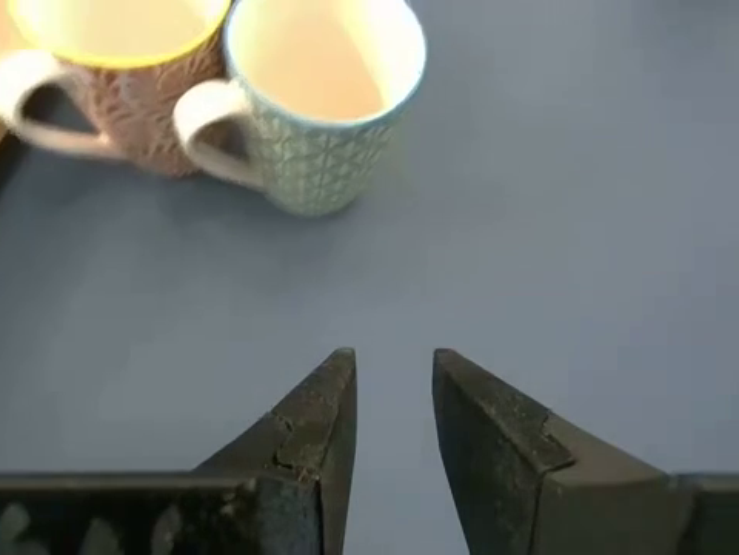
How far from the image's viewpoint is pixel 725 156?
375 mm

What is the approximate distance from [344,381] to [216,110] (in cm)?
15.8

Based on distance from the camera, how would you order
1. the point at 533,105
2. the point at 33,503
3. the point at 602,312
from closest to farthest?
the point at 33,503, the point at 602,312, the point at 533,105

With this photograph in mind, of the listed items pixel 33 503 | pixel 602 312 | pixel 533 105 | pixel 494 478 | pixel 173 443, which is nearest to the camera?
pixel 33 503

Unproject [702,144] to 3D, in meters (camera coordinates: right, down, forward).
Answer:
(0.245, -0.098, 0.374)

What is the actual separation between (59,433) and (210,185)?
6.09 inches

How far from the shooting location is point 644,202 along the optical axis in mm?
348

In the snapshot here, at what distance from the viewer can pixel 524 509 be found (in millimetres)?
64

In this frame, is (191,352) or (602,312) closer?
(191,352)

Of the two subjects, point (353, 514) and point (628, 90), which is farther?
point (628, 90)

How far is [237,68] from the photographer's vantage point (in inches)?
7.92

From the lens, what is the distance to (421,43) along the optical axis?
0.708ft

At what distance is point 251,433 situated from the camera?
67 millimetres

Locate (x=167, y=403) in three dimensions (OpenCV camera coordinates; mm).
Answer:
(-105, 65, 253)

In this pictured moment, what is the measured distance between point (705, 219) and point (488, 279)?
0.171m

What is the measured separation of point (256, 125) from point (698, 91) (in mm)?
356

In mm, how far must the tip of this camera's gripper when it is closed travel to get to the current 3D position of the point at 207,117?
149

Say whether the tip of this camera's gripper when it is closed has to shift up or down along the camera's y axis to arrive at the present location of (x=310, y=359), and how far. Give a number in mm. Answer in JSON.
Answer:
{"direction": "down", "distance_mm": 25}

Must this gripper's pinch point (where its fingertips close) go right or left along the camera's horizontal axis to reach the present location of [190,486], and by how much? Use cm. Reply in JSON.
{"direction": "left", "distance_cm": 1.8}

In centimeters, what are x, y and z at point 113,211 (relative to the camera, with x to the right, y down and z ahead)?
(-14.6, -3.7, 27.8)

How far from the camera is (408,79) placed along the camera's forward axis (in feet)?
0.713

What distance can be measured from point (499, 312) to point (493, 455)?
0.780 ft

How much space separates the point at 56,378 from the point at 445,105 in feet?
0.943

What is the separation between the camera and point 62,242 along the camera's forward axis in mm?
268

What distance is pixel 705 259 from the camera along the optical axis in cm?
34.2

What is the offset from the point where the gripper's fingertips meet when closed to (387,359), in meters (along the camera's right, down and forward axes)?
(0.004, 0.026, 0.172)

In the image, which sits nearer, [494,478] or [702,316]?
[494,478]
